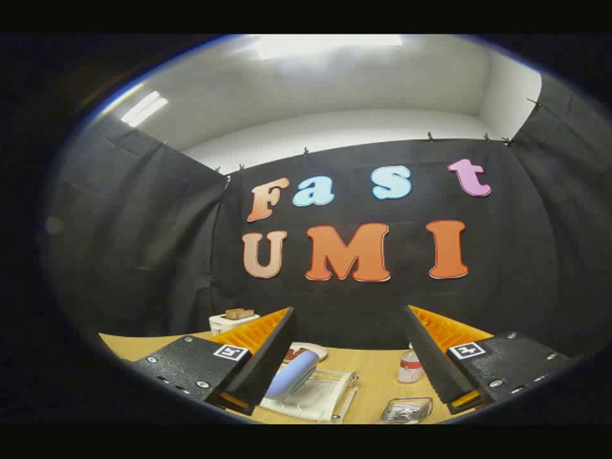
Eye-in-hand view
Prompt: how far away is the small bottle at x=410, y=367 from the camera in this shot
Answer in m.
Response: 0.306

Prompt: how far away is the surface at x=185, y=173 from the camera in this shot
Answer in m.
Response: 1.048

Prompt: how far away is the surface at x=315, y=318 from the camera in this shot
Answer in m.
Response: 0.768

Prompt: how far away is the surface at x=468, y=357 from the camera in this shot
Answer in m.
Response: 0.048

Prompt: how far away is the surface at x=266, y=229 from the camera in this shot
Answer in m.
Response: 1.014

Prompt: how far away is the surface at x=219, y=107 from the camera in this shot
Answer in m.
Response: 1.453

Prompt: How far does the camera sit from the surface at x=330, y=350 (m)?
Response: 0.632

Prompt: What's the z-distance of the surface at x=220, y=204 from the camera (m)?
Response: 1.192

